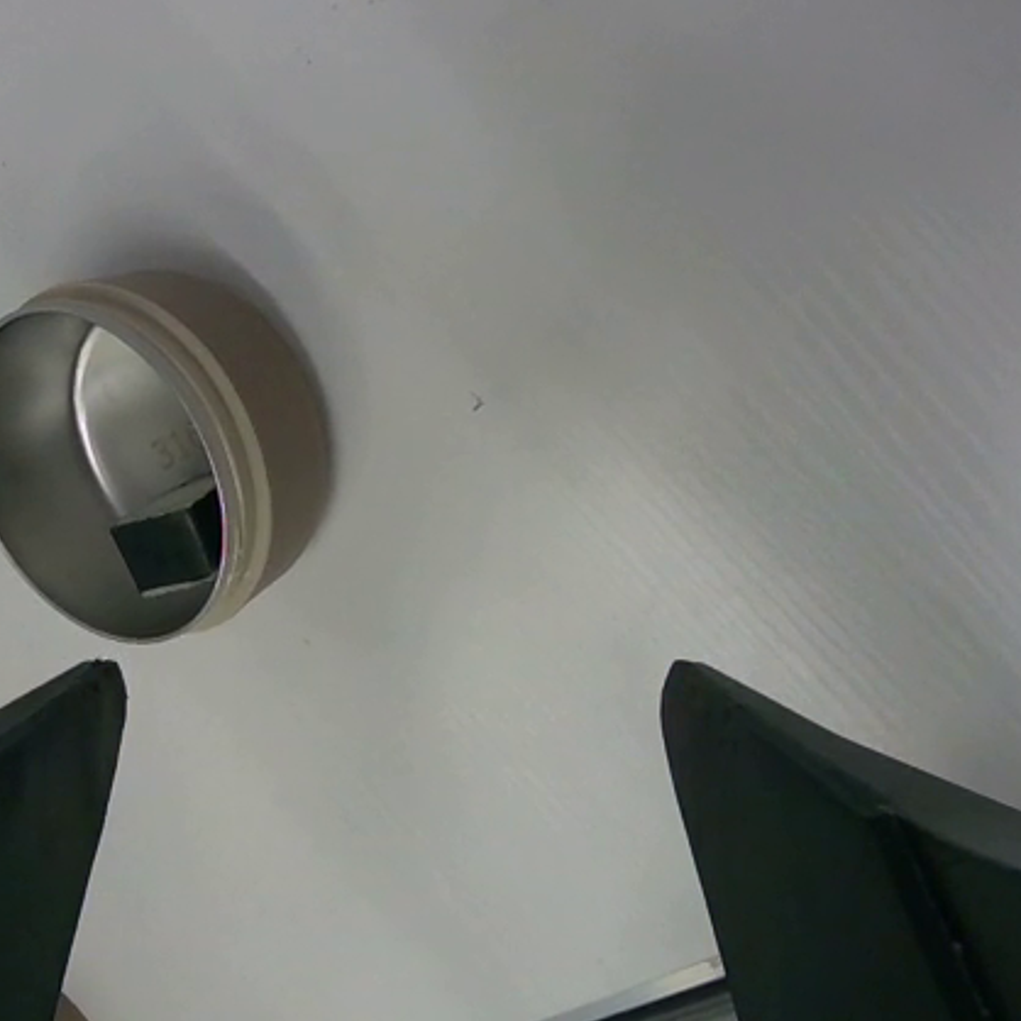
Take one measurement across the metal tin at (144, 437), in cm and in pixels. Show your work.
True size: about 10.8 cm
Opposite edges: (68, 284), (233, 614)
Size in the image = sqrt((233 - 68)^2 + (614 - 284)^2) = 369 px
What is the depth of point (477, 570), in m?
0.302
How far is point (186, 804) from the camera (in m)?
0.428
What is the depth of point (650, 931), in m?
0.327
